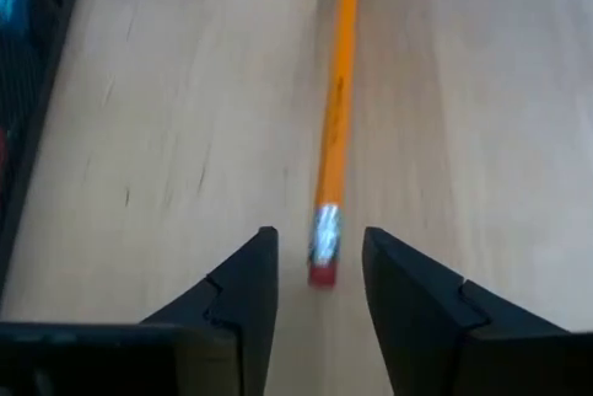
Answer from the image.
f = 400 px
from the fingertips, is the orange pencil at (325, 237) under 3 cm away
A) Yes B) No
A

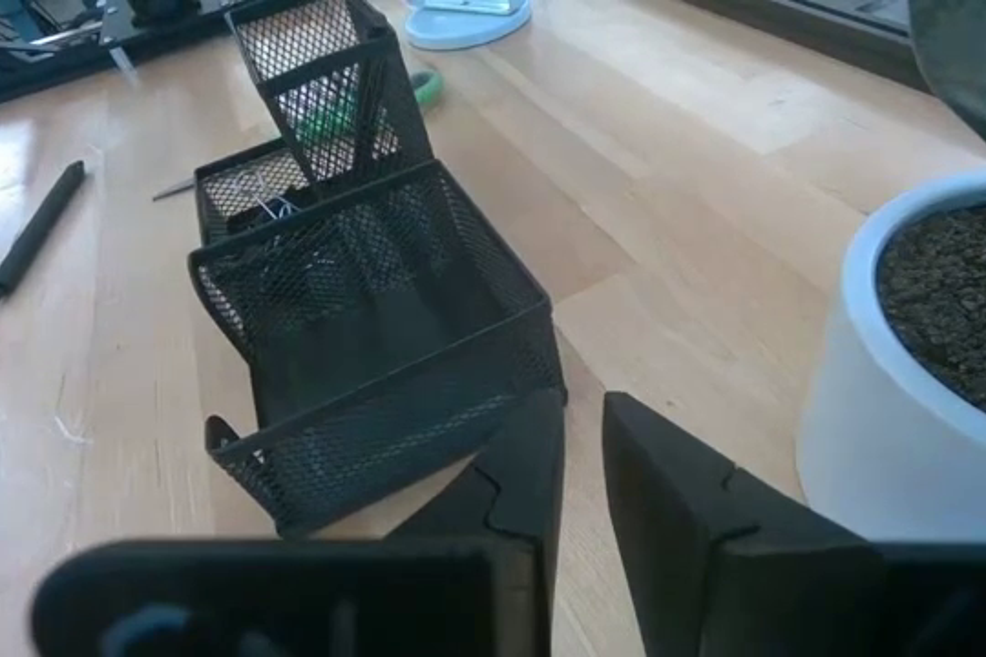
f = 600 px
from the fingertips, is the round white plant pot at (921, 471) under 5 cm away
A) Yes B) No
B

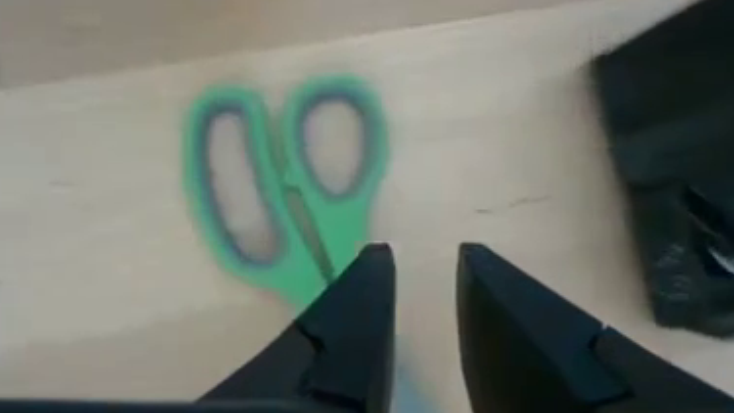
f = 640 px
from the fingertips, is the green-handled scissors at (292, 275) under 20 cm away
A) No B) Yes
B

